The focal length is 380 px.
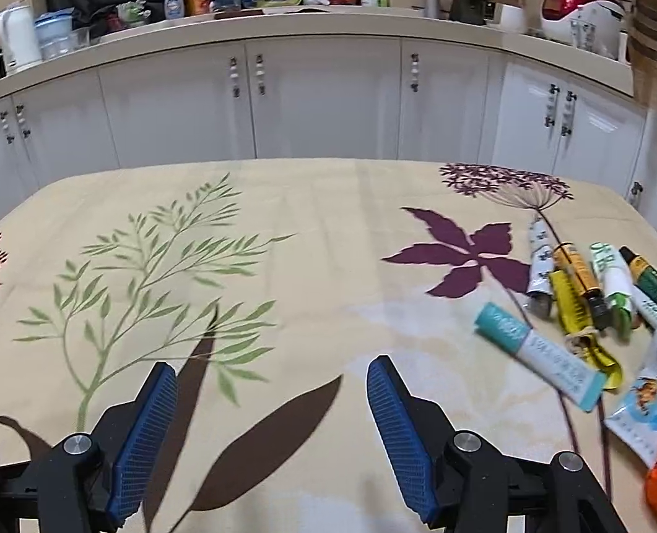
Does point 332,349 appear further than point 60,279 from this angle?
No

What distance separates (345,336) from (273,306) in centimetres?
4.8

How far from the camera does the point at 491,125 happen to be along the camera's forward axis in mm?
1116

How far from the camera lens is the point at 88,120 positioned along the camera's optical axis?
3.010ft

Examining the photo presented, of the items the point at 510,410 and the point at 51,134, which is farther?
the point at 51,134

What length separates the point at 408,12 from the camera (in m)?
1.306

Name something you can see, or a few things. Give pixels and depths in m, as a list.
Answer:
- cluttered counter [204,26]: 0.818 m
- teal-white tube [539,353]: 0.184 m

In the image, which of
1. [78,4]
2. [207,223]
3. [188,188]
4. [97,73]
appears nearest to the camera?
[207,223]

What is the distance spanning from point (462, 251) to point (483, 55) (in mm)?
1021

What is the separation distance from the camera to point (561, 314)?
20.6 centimetres

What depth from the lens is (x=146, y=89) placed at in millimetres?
906

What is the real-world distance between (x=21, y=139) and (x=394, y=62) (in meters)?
1.187

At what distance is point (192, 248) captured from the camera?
0.897 feet

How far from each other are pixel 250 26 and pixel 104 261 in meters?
0.860

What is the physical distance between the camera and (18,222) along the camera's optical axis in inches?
12.60

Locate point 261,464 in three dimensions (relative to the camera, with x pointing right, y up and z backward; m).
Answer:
(-0.027, -0.085, -0.145)

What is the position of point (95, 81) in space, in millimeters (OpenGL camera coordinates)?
(-656, 552, -856)

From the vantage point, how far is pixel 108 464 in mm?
63
